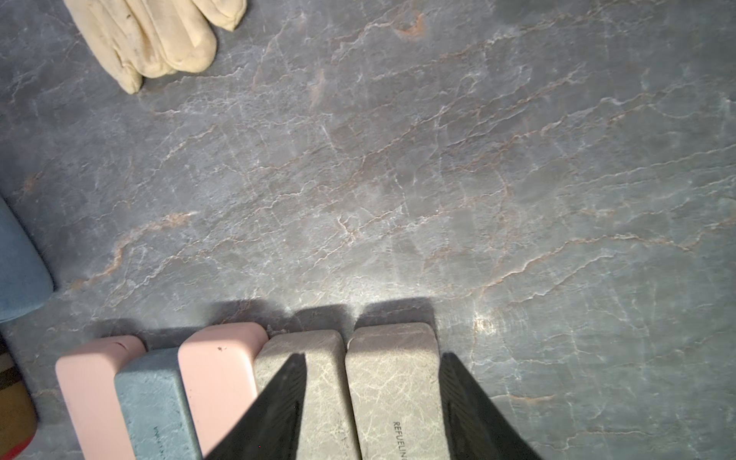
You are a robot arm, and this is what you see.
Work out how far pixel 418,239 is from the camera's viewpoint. 19.4 centimeters or so.
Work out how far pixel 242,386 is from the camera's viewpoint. 19.9 centimeters or so.
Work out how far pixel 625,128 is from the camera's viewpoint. 16.4 centimeters or so.
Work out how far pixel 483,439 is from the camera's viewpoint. 6.0 centimeters or so.
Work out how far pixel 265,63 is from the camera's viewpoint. 19.3 centimeters or so.
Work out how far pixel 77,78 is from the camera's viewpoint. 22.3 centimeters or so.
